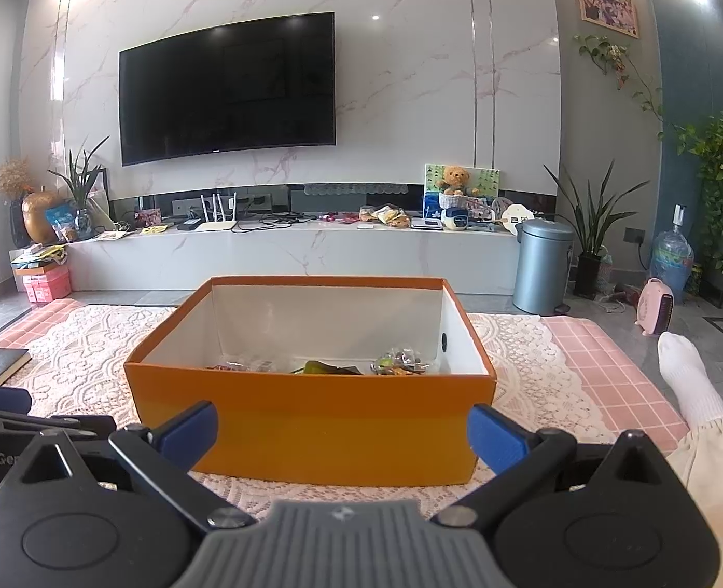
Find an orange cardboard box and give the pixel. It may not be in the frame, in which case answer "none".
Answer:
column 308, row 431
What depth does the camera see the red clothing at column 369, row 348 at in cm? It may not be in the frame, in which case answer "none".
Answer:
none
From the camera, how far is point column 150, row 383 in cm?
Answer:
The distance from the camera to point column 150, row 383 is 27 cm.
